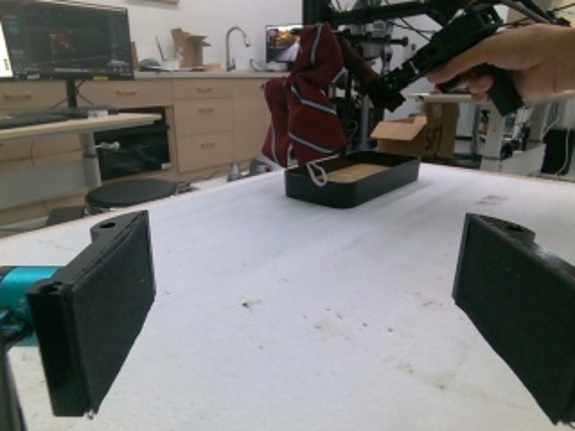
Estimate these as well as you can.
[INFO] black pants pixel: No black pants in this image
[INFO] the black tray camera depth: 42.8 cm
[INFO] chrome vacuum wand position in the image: Not in the image
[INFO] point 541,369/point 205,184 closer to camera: Point 541,369
